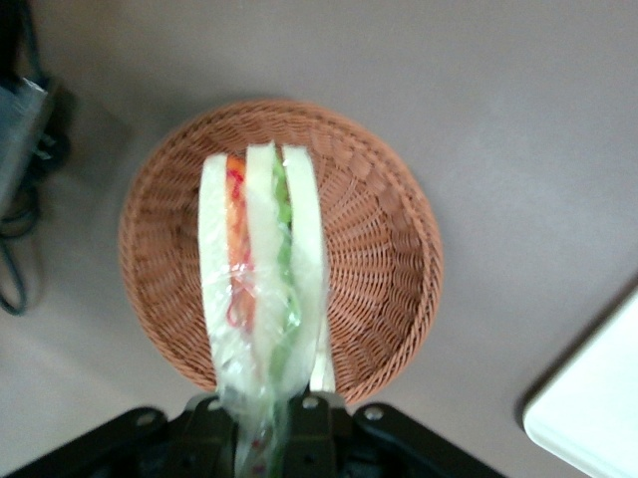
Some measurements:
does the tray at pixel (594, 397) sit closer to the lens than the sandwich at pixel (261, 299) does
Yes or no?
No.
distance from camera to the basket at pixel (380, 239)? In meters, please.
Approx. 0.36 meters.
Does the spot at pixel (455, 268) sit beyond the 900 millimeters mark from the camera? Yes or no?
No.
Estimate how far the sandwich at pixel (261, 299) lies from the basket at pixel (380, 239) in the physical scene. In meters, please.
Approx. 0.23 meters.
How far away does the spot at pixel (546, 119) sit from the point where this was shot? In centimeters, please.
Approx. 33 centimeters.
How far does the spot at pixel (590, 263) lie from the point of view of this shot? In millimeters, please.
Approx. 358 millimeters.
